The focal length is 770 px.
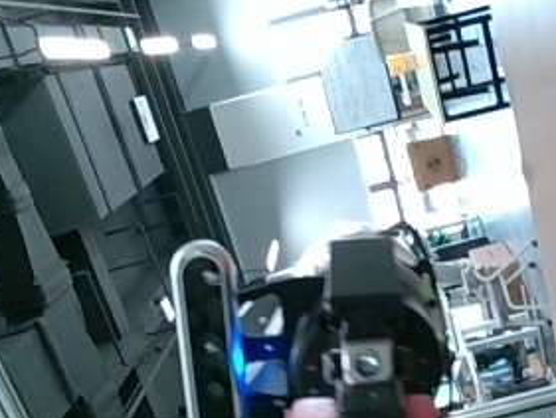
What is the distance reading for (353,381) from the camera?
323 mm

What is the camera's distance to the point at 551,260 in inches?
51.95

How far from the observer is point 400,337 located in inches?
14.19

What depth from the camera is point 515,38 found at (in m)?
1.24

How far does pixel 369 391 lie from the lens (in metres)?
0.32
